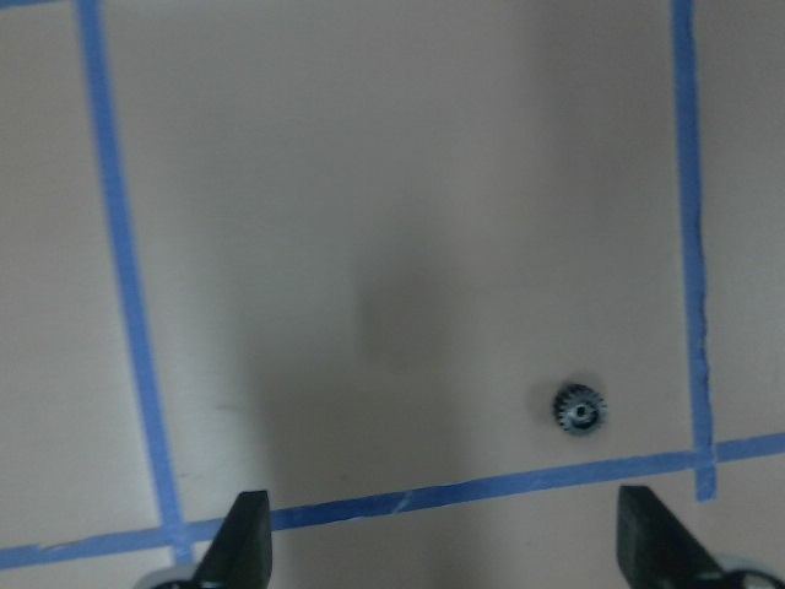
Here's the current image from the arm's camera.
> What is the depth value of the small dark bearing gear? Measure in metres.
0.254 meters
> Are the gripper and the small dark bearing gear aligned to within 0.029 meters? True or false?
false
